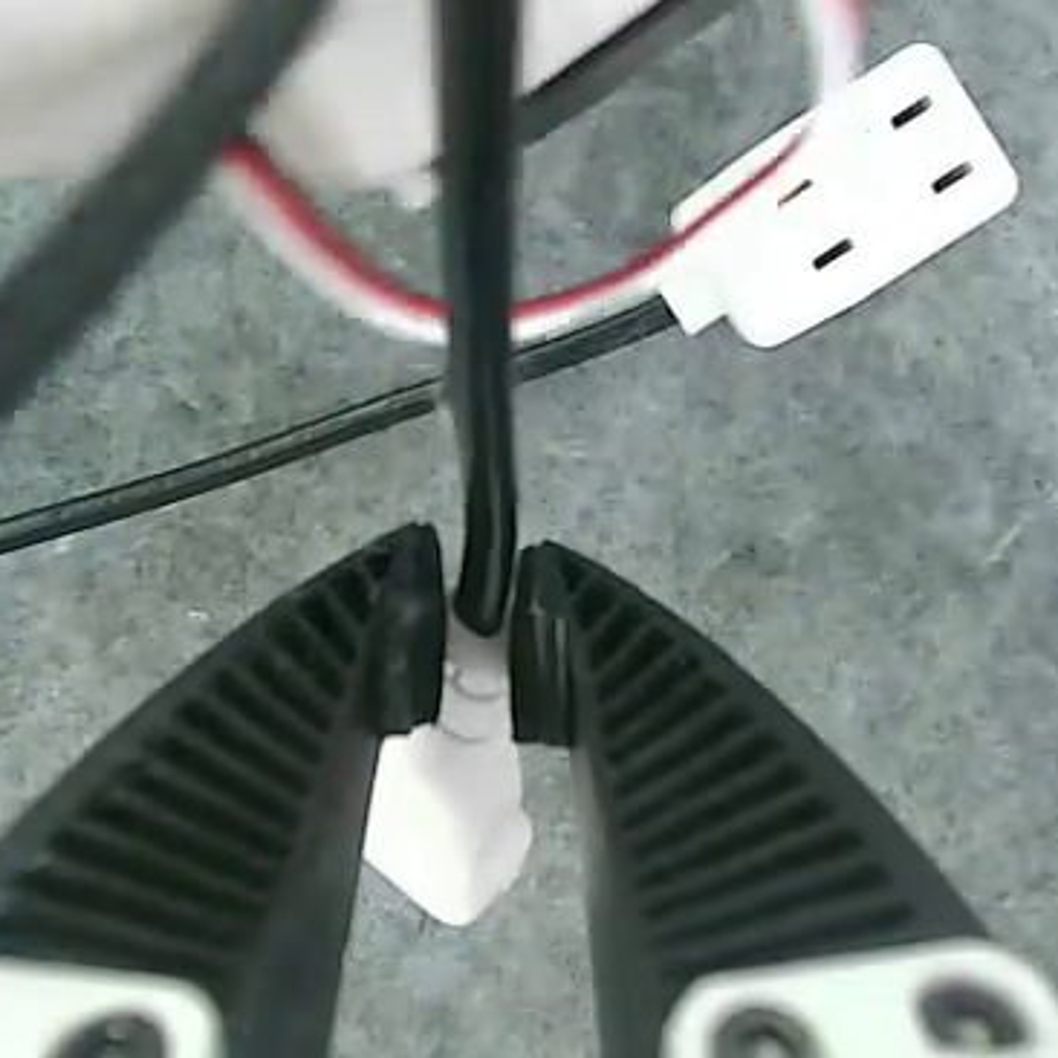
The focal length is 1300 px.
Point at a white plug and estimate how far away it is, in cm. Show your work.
Position in the image: (903, 169)
Endpoints: (675, 310), (978, 113)
Size in the image = √((978 − 675)² + (310 − 113)²) = 361 px
True size ≈ 5.7 cm
Distance from the camera = focal length × true size ÷ size in the image = 1300 × 5.7 ÷ 361 = 20.5 cm
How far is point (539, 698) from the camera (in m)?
0.121
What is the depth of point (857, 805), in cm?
9.3
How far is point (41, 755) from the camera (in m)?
0.220
